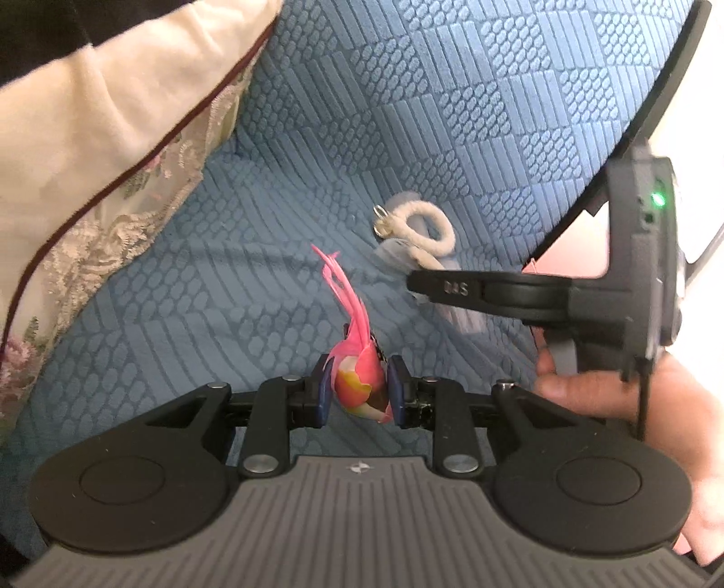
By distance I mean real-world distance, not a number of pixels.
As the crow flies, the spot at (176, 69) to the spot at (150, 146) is 4.9 centimetres.
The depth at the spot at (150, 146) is 15.1 centimetres.
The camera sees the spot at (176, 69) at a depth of 14.5 centimetres.
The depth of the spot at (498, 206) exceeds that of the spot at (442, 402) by 25.8 centimetres.
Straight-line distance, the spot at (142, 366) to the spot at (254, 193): 18.0 centimetres.
